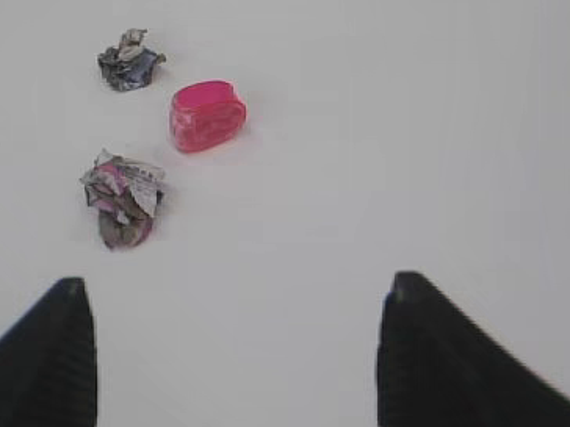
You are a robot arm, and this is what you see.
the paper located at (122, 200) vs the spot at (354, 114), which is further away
the spot at (354, 114)

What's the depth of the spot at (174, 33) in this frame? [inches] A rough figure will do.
18 inches

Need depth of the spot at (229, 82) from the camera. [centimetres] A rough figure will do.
44 centimetres

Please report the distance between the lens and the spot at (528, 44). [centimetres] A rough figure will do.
46 centimetres

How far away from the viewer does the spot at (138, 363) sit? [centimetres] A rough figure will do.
35 centimetres

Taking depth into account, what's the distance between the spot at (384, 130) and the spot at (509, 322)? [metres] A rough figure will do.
0.12 metres

